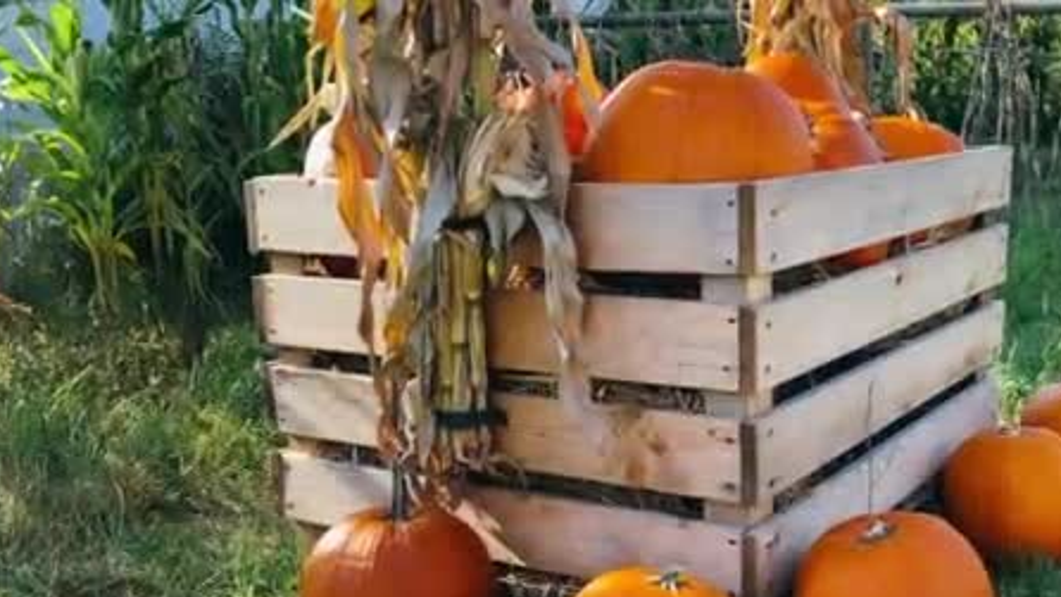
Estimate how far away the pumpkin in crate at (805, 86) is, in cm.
278.7
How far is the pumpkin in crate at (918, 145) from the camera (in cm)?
292.4
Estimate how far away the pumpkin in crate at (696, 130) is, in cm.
229.3
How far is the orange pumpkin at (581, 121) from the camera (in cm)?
244.7
